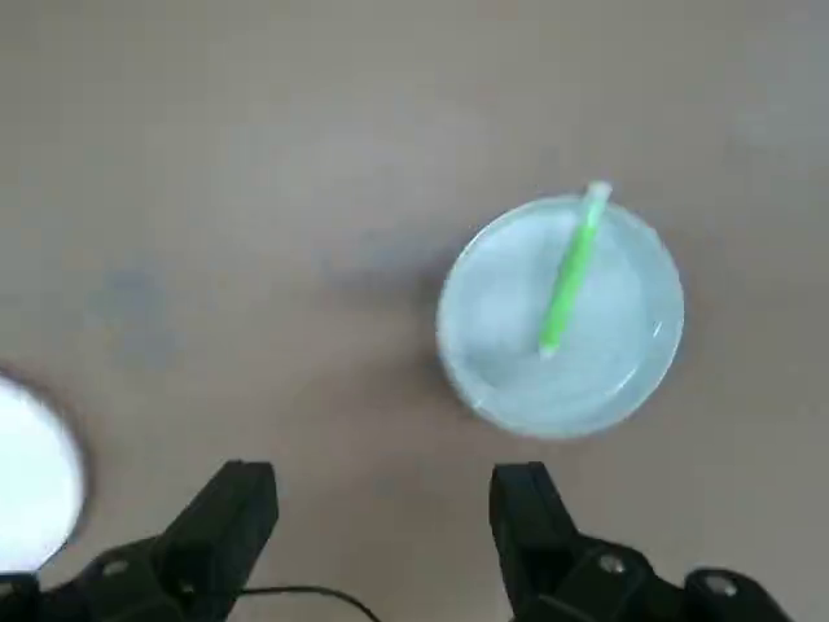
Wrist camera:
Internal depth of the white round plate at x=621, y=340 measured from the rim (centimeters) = 1.4
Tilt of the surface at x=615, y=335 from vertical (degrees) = 87
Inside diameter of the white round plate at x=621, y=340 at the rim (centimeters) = 17.6
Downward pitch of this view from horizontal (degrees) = 81
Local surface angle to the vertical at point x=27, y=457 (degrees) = 87
